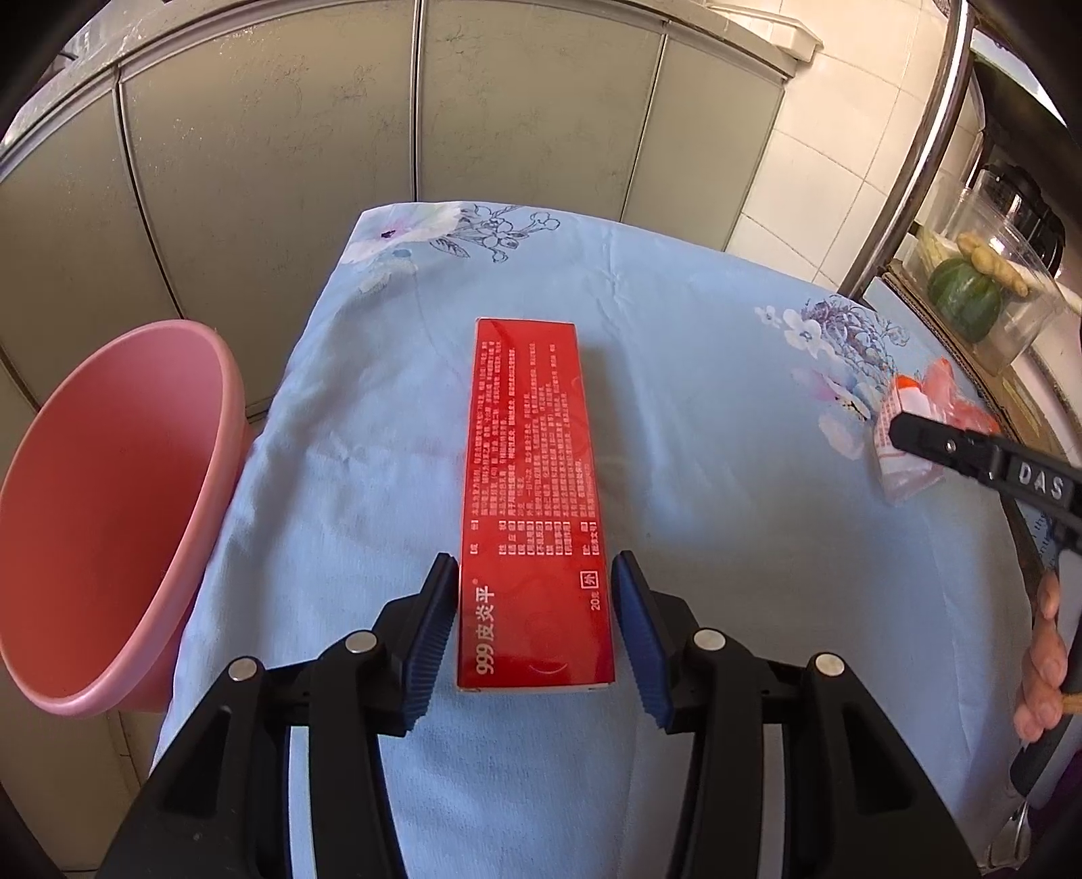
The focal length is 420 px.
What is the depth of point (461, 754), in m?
0.10
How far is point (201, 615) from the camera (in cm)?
9.2
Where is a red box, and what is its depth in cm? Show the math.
Pixel: (534, 500)
Edges: (463, 504), (599, 504)
Size in pixels = 599 - 463 = 136 px
Actual size ≈ 3.9 cm
Distance = focal length · actual size / size in pixels = 420 · 3.9 / 136 = 12.0 cm
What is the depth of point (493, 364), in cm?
14.6
